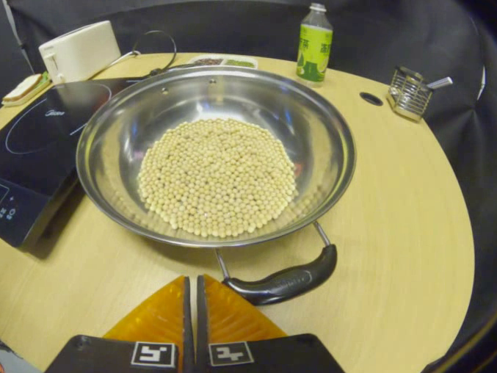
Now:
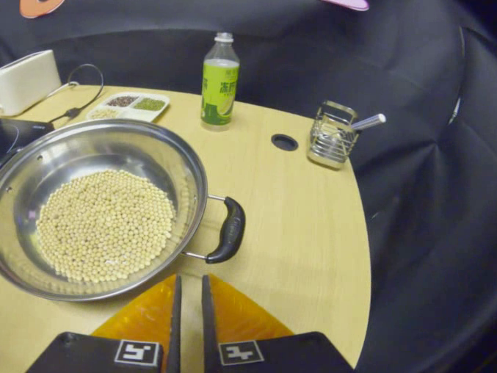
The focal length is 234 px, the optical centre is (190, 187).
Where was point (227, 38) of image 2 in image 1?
[321, 8]
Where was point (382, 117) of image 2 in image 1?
[449, 80]
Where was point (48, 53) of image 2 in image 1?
[105, 23]
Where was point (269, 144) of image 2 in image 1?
[359, 99]
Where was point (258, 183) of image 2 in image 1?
[371, 132]
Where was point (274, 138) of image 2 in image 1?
[362, 95]
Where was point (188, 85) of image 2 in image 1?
[263, 52]
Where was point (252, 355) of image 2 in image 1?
on the gripper
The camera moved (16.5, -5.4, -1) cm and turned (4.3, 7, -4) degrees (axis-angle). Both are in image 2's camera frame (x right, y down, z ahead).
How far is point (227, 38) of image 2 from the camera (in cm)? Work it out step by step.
Match in image 1: (321, 8)
Lens distortion: too large to triangulate
Estimated depth ≈ 31.2 cm
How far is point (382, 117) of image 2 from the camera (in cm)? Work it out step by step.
Match in image 1: (449, 80)
Lens distortion: too large to triangulate
Estimated depth ≈ 24.1 cm
